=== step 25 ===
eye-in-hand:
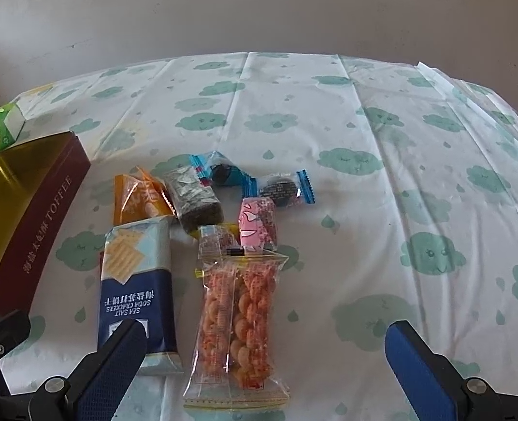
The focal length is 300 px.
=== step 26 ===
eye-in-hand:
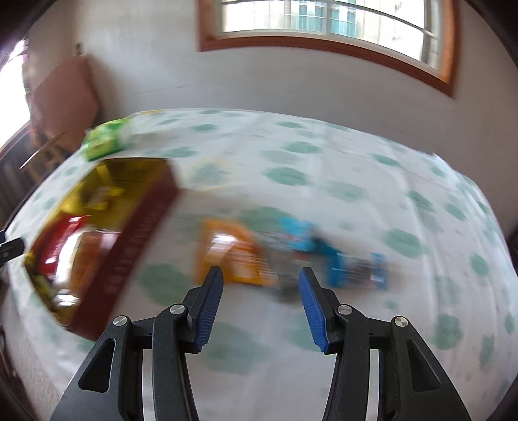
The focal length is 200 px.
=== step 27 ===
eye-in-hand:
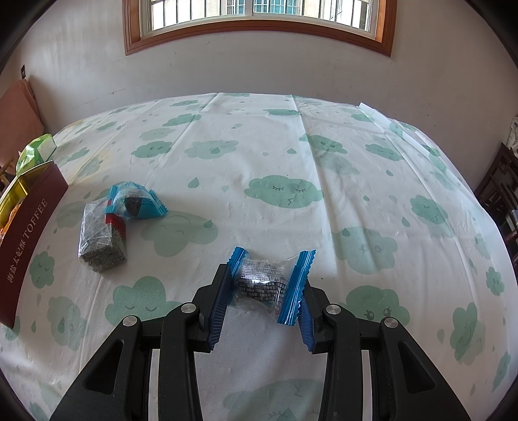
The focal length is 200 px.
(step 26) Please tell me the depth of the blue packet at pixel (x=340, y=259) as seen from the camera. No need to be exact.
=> 18 cm
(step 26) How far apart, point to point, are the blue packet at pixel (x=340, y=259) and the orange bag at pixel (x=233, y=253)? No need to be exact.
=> 10 cm
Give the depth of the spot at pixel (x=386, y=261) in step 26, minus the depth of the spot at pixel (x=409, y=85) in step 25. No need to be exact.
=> -26 cm
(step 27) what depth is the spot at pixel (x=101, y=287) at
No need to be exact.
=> 11 cm
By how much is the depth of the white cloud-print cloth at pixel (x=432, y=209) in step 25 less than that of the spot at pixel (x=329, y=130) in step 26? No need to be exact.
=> 16 cm
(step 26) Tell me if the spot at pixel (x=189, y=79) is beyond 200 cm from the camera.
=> No
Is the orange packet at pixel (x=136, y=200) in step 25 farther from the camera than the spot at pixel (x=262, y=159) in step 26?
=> No
